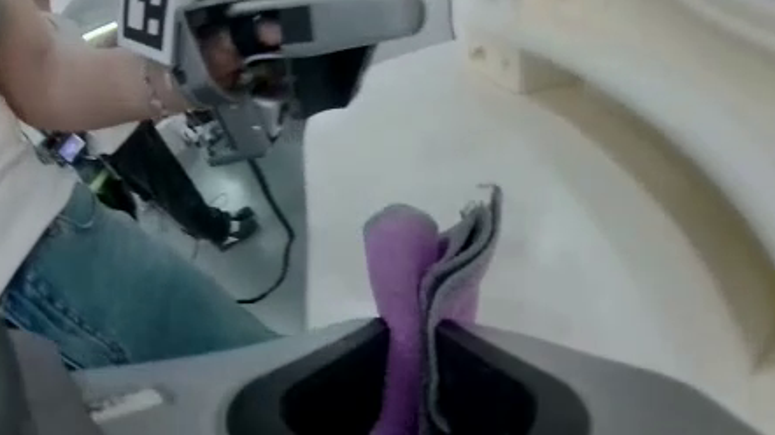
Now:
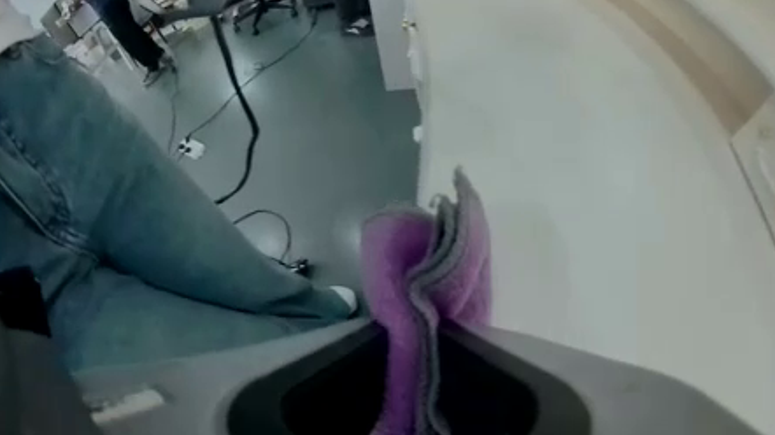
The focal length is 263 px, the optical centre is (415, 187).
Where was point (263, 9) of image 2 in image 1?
hidden
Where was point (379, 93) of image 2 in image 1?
hidden
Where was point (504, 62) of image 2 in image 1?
hidden
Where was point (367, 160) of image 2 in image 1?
hidden
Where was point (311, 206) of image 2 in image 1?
hidden
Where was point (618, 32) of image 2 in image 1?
[592, 209]
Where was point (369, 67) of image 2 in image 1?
hidden
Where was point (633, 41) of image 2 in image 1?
[617, 218]
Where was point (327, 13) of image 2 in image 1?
hidden
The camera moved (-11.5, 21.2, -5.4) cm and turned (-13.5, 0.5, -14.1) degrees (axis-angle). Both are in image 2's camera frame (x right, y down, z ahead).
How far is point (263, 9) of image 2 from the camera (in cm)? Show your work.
Match in image 1: hidden, so can't triangulate
Depth by eye ~ 204.7 cm
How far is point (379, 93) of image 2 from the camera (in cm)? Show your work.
Match in image 1: hidden, so can't triangulate
Depth by eye ~ 137.9 cm
